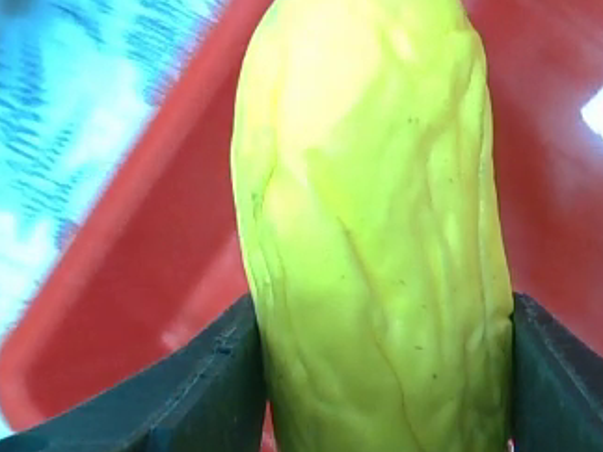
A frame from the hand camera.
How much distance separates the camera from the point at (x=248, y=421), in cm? 11.7cm
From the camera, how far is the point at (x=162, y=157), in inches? 9.0in
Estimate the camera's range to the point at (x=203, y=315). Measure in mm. 306mm
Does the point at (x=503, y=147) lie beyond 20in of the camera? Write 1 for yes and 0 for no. 0
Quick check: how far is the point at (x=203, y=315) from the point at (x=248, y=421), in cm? 19.2cm
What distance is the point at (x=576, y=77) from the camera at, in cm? 24.2cm
